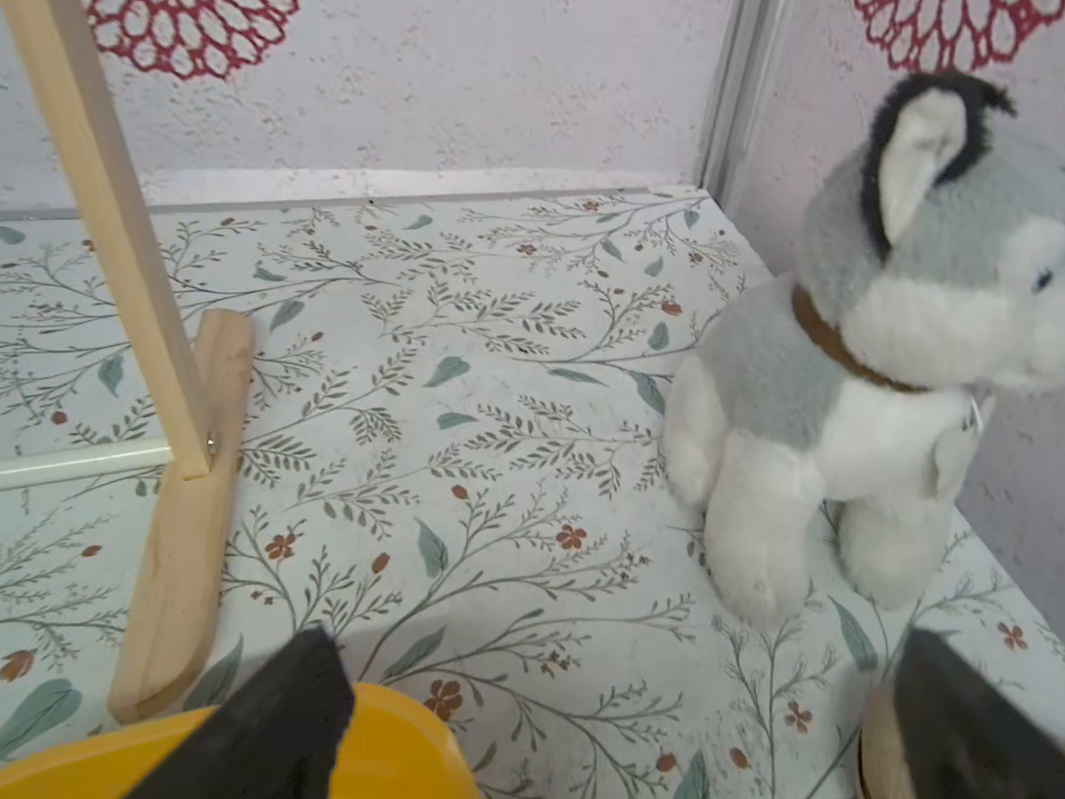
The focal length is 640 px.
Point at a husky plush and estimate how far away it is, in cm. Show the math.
Position in the image: (899, 360)
Endpoints: (716, 591), (1050, 151)
Span in pixels = sqrt((1050 - 716)^2 + (591 - 151)^2) = 552 px
Real span: about 22.3 cm
Distance = focal length * real span / span in pixels = 640 * 22.3 / 552 = 25.9 cm
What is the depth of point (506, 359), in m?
0.425
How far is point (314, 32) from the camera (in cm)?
51.9
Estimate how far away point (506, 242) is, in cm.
53.3
